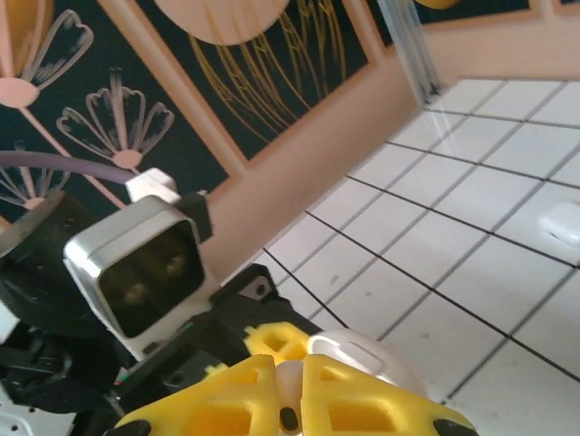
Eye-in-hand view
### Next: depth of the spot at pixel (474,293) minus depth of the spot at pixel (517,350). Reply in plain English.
66 mm.

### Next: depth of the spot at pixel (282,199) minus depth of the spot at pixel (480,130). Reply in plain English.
142 mm.

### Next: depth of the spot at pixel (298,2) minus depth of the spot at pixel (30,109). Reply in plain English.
132 mm.

